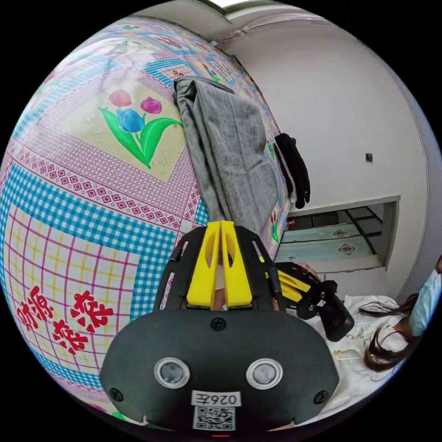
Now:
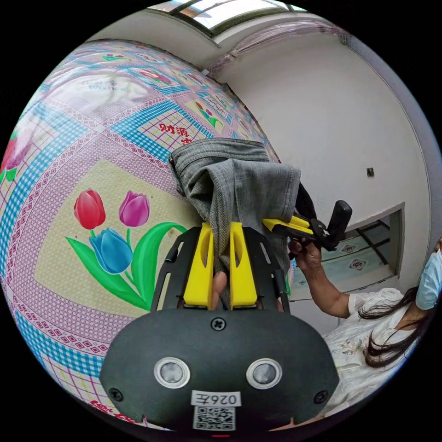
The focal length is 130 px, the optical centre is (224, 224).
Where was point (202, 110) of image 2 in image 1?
[208, 70]
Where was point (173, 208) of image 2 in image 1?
[178, 114]
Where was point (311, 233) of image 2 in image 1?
moved
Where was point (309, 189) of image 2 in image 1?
[306, 163]
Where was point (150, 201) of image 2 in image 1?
[162, 105]
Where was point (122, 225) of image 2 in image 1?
[141, 110]
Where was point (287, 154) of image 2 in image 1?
[287, 127]
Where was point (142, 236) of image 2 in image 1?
[153, 119]
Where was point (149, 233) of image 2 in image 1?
[158, 120]
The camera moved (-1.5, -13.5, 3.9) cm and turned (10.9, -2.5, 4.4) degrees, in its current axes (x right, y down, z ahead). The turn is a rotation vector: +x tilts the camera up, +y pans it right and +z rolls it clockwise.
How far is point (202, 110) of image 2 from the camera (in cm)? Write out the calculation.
Match in image 1: (208, 70)
Lens distortion: too large to triangulate
Depth by eye: about 37.1 cm
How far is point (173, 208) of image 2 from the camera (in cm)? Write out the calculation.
Match in image 1: (178, 114)
Lens distortion: too large to triangulate
Depth by eye: about 17.9 cm
